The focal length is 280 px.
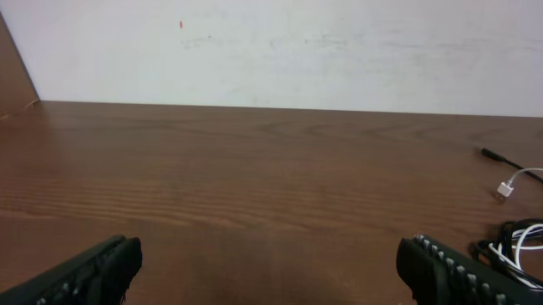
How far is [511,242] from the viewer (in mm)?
282

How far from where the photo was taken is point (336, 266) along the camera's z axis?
0.916 feet

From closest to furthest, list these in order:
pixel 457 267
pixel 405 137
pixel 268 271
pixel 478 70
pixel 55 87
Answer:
pixel 457 267 → pixel 268 271 → pixel 405 137 → pixel 478 70 → pixel 55 87

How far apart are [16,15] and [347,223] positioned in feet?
2.328

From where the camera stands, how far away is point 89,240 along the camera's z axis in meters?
0.301

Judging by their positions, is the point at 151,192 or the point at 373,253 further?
the point at 151,192

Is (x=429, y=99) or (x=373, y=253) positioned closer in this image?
(x=373, y=253)

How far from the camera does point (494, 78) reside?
566 millimetres

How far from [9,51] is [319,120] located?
25.21 inches

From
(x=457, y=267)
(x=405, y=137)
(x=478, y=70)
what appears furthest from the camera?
(x=478, y=70)

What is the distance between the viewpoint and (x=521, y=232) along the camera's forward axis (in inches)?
11.57

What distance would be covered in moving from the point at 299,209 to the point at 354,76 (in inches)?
13.64

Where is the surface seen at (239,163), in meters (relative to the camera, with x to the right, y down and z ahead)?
(-0.049, 0.017, 0.430)

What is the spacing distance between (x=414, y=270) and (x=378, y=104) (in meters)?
0.565

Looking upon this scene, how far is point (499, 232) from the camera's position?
0.308 metres

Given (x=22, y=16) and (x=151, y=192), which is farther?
(x=22, y=16)

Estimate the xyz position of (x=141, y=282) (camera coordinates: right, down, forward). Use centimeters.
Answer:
(-12.2, 12.2, 26.2)

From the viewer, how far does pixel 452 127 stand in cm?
55.1

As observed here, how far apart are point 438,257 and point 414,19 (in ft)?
1.840

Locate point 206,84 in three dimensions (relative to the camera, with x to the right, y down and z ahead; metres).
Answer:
(-0.137, -0.144, 0.592)

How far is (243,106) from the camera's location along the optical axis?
614 millimetres

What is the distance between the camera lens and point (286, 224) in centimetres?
32.6

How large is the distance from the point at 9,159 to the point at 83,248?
264 mm
